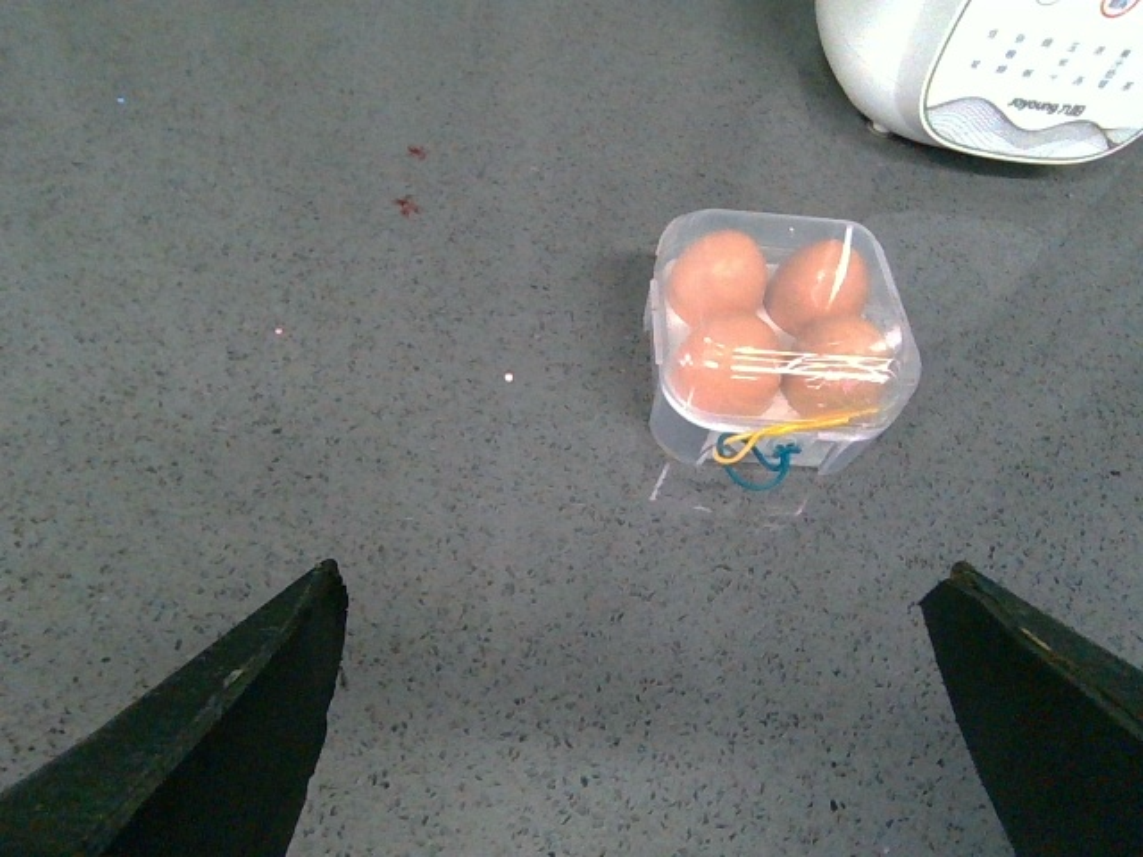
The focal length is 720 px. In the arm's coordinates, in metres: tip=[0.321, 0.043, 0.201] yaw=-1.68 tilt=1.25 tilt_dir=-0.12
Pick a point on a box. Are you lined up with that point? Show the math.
Box: at (818, 313)
Where the gripper would land if lowered vertically: (570, 840)
Gap right in the image ≈ 0.097 m
Gap up in the image ≈ 0.182 m
Image right, in the arm's axes = (cos(yaw), sin(yaw)) = (cos(-1.68), sin(-1.68)) = (-0.109, -0.994)
Image up, in the arm's axes = (-sin(yaw), cos(yaw)) = (0.994, -0.109)
Move = gap right · image right + gap up · image up = 0.097 · (-0.109, -0.994) + 0.182 · (0.994, -0.109) = (0.170, -0.116) m
New position = tip + move = (0.321, 0.043) + (0.170, -0.116) = (0.491, -0.073) m
Distance to move = √(0.170² + (-0.116)²) = 0.206 m
Lined up (within 0.02 m)? 0.206 ≥ 0.02, so no
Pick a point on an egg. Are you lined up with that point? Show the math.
Egg: at (717, 277)
Where the gripper would land if lowered vertically: (570, 840)
Gap right in the image ≈ 0.053 m
Gap up in the image ≈ 0.187 m
Image right, in the arm's axes = (cos(yaw), sin(yaw)) = (cos(-1.68), sin(-1.68)) = (-0.109, -0.994)
Image up, in the arm's axes = (-sin(yaw), cos(yaw)) = (0.994, -0.109)
Move = gap right · image right + gap up · image up = 0.053 · (-0.109, -0.994) + 0.187 · (0.994, -0.109) = (0.180, -0.073) m
New position = tip + move = (0.321, 0.043) + (0.180, -0.073) = (0.501, -0.030) m
Distance to move = √(0.180² + (-0.073)²) = 0.194 m
Lined up (within 0.02 m)? 0.194 ≥ 0.02, so no
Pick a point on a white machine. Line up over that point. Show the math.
White machine: at (1033, 81)
Where the gripper would land if lowered vertically: (570, 840)
Gap right in the image ≈ 0.245 m
Gap up in the image ≈ 0.354 m
Image right, in the arm's axes = (cos(yaw), sin(yaw)) = (cos(-1.68), sin(-1.68)) = (-0.109, -0.994)
Image up, in the arm's axes = (-sin(yaw), cos(yaw)) = (0.994, -0.109)
Move = gap right · image right + gap up · image up = 0.245 · (-0.109, -0.994) + 0.354 · (0.994, -0.109) = (0.325, -0.282) m
New position = tip + move = (0.321, 0.043) + (0.325, -0.282) = (0.646, -0.239) m
Distance to move = √(0.325² + (-0.282)²) = 0.430 m
Lined up before the move (within 0.02 m)? 0.430 ≥ 0.02, so no
